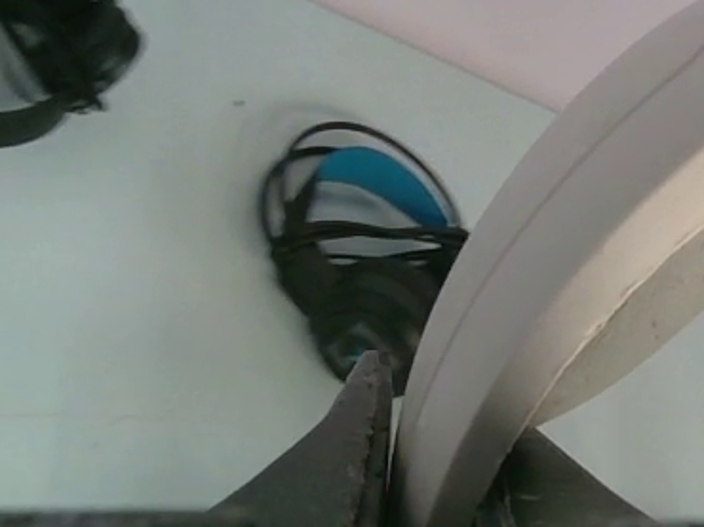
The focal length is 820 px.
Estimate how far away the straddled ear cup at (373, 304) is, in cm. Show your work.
True span ~ 7.8 cm
Opposite edges: (351, 367), (389, 260)
Span in pixels = sqrt((389 - 351)**2 + (367 - 260)**2) = 114 px
Depth = focal length * true span / span in pixels = 820 * 7.8 / 114 = 56.1 cm
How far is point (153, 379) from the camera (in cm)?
51.2
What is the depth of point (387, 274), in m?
0.55
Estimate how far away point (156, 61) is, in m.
0.60
